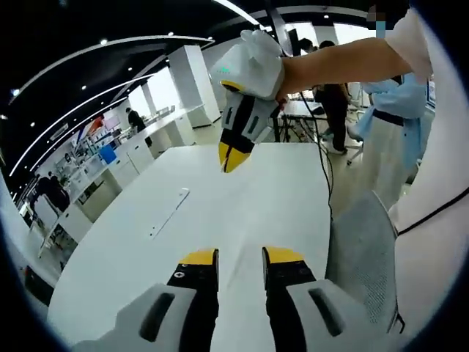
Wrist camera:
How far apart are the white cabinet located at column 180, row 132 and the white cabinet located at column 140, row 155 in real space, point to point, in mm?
1021 millimetres
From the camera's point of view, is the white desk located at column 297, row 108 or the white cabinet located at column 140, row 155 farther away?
The white cabinet
